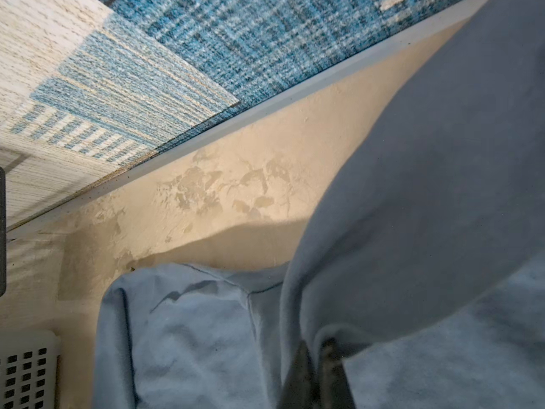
The camera's distance to the spot at [32, 26] comes out to 20.4cm.
In this image, the depth of the spot at [278, 255] is roughly 21.9cm.
Between the spot at [238, 370] and the spot at [40, 0], the one closer to the camera is the spot at [40, 0].
distance from the spot at [278, 255] to the spot at [291, 56] is roughly 14.8cm
As far as I can tell, the spot at [160, 389] is 27.2cm from the camera.
